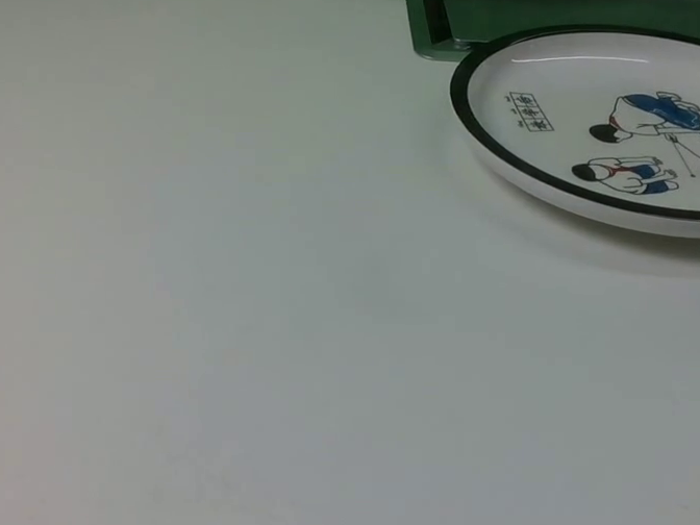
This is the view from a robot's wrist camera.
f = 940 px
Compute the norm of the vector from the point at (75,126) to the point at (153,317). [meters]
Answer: Around 0.141 meters
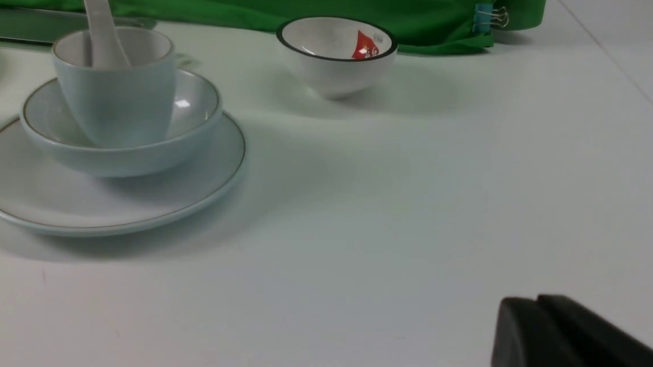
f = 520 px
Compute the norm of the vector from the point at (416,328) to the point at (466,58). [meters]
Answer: Around 0.412 meters
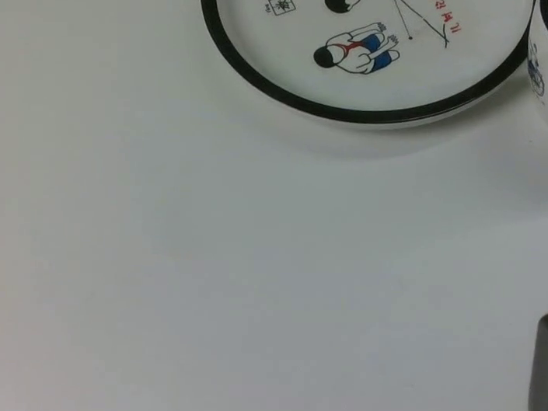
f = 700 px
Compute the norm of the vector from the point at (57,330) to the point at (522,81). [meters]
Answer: Around 0.267 meters
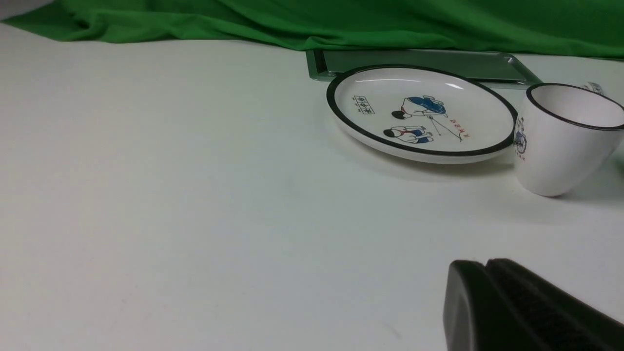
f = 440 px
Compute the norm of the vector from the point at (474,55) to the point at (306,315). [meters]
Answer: Around 0.494 meters
